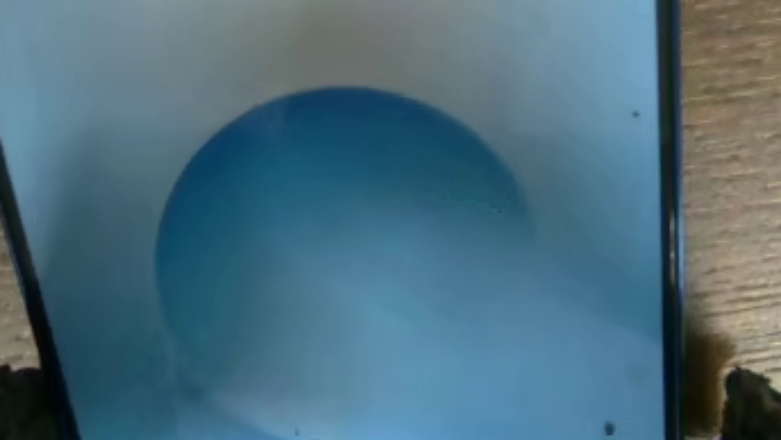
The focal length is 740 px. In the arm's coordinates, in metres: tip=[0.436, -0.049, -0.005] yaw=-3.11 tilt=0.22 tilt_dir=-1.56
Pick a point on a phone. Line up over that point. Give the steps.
Phone: pixel (309, 10)
Going straight down, the gripper lands at: (397, 416)
Gap right in the picture ≈ -0.009 m
Gap up in the picture ≈ 0.051 m
Picture right, in the arm's axes = (cos(yaw), sin(yaw)) = (cos(-3.11), sin(-3.11)) = (-1.000, -0.032)
Picture up, in the arm's axes = (-sin(yaw), cos(yaw)) = (0.032, -1.000)
Move = gap right · picture right + gap up · picture up = -0.009 · (-1.000, -0.032) + 0.051 · (0.032, -1.000) = (0.011, -0.051) m
Goal = tip + move = (0.436, -0.049) + (0.011, -0.051) = (0.447, -0.100) m
Length of the move = √(0.011² + (-0.051)²) = 0.052 m
Lined up to begin with (within 0.02 m)? 0.052 ≥ 0.02, so no
